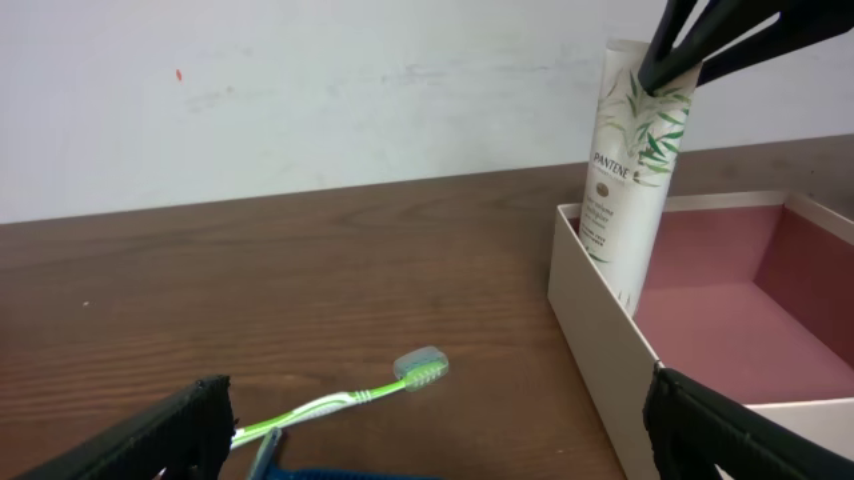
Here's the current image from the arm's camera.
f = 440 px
- A hand reaching in from which edge of the photo is more likely to knock the Pantene tube, right or left?
- right
- If the camera wanted to lean toward the Pantene tube, which way would it lean, right or left?
- right
- Would the test x < width / 2 evaluate to true for the box @ (x=742, y=320)?
- no
